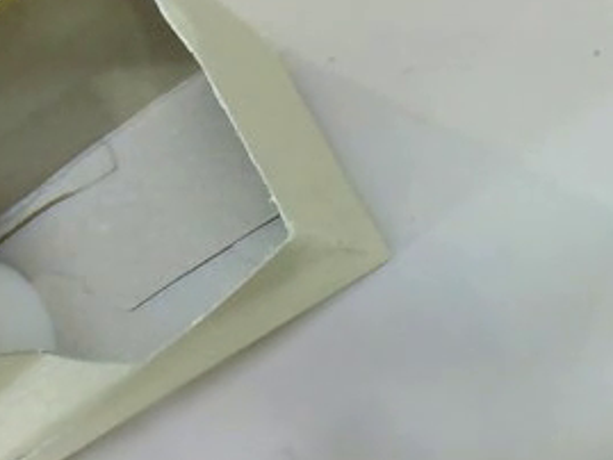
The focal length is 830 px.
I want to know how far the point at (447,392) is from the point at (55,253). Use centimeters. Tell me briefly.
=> That's roughly 14.2 centimetres.
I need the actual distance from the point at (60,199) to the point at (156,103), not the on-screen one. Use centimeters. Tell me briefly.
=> About 4.8 centimetres.
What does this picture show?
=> It shows a close-up of the corner of a pale, open object that looks like cardboard or thick paper, resting on a whitish surface.
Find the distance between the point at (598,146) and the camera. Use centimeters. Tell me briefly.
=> The camera is 23.0 centimetres from the point at (598,146).
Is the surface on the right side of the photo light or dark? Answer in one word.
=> Light
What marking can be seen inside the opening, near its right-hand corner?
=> There is a thin, dark, slanted line.
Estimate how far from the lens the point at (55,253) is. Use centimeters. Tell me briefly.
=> About 28.0 centimetres from the camera.
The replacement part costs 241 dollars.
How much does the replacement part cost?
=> 241 dollars
